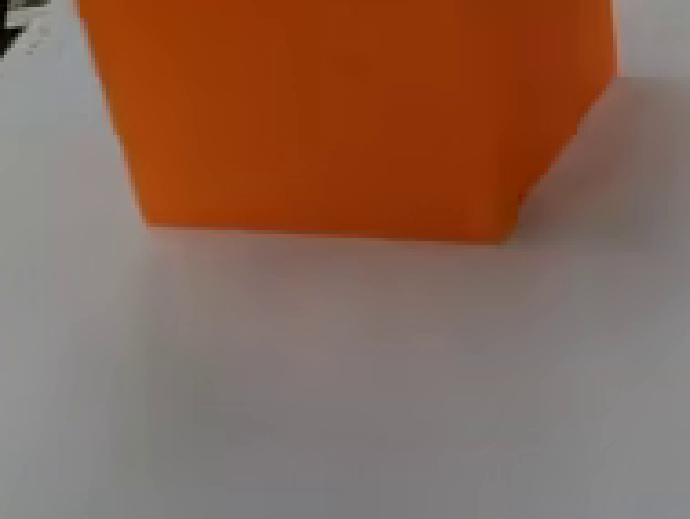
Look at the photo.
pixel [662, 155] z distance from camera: 0.134m
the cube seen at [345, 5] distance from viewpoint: 0.110m
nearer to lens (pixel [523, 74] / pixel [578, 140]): pixel [523, 74]
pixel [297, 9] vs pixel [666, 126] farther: pixel [666, 126]
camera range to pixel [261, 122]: 0.124m
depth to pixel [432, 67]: 0.110m
